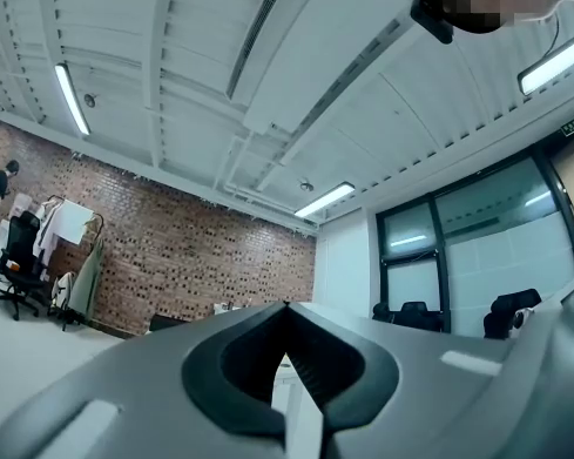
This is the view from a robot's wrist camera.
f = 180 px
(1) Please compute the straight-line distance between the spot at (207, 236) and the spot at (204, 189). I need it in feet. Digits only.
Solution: 2.7
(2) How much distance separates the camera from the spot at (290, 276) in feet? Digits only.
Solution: 10.9
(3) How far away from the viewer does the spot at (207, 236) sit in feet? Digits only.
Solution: 8.9
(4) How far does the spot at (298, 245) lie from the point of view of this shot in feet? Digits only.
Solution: 11.8
